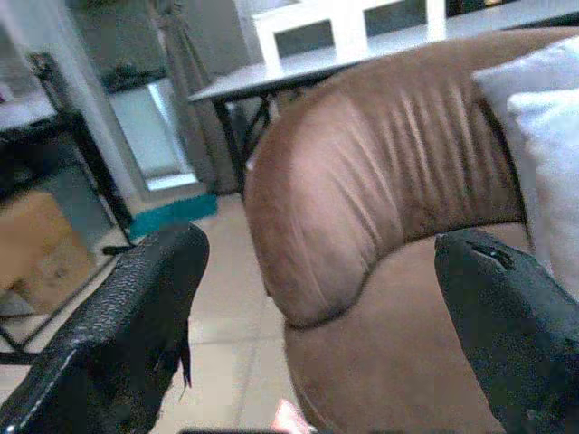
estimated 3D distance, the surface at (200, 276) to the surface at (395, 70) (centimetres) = 77.4
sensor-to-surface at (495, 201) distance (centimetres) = 75.2
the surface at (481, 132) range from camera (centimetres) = 73.0
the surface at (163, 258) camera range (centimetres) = 7.6
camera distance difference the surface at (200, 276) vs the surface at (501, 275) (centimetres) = 2.4
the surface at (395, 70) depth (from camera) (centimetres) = 76.1
